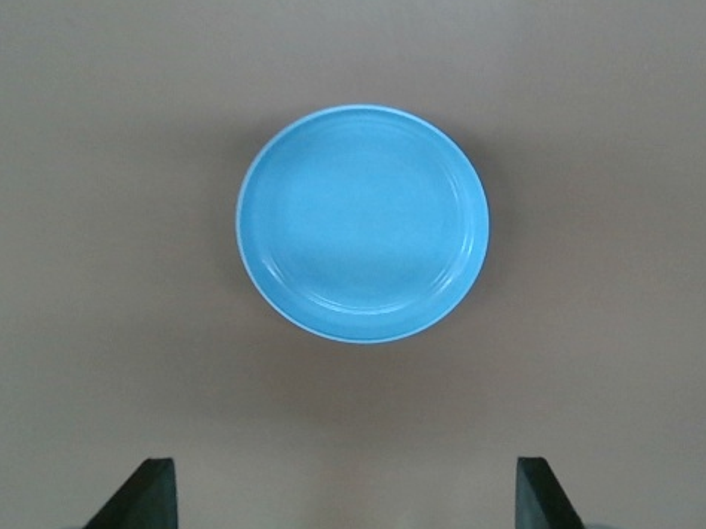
What about the blue plate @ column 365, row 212, within 780 millimeters of the jaw tips?
Answer: yes
